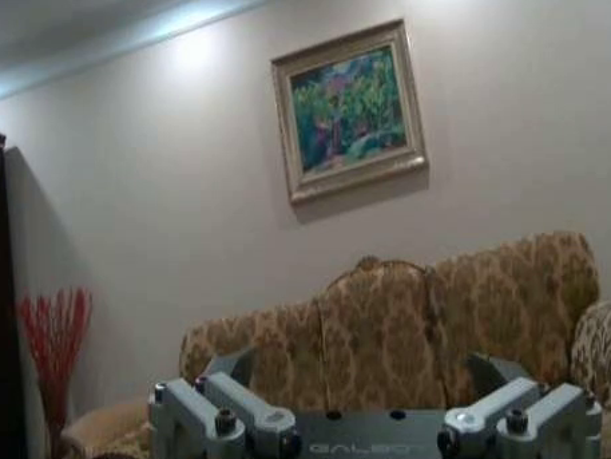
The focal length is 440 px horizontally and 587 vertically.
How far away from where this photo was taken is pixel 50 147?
2.917 meters

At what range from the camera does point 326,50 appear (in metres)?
2.536

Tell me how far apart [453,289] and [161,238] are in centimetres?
172.7

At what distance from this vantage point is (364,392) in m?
2.025

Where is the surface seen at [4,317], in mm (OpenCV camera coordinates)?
(-1822, 400, 2749)

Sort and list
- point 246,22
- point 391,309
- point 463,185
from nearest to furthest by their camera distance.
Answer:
point 391,309 → point 463,185 → point 246,22

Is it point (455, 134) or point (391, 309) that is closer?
point (391, 309)

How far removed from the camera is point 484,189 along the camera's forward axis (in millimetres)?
2336

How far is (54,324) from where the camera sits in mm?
2665

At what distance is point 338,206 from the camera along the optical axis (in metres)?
2.498

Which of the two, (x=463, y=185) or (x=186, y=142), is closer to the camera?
(x=463, y=185)

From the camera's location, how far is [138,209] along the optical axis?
2.751m

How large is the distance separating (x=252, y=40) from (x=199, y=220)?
880 mm

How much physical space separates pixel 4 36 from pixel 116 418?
2.024 meters

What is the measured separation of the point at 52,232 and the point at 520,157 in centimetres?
286.3

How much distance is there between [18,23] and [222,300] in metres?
1.852

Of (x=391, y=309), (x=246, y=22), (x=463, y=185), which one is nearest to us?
(x=391, y=309)

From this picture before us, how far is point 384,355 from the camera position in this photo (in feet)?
6.723

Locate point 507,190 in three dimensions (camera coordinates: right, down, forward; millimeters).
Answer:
(1108, -160, 2310)

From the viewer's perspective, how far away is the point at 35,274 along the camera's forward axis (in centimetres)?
286.8

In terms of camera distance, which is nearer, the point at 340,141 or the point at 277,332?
the point at 277,332

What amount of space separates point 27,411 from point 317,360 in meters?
1.934

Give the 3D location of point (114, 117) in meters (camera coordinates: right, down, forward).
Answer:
(-1.213, -0.539, 2.835)
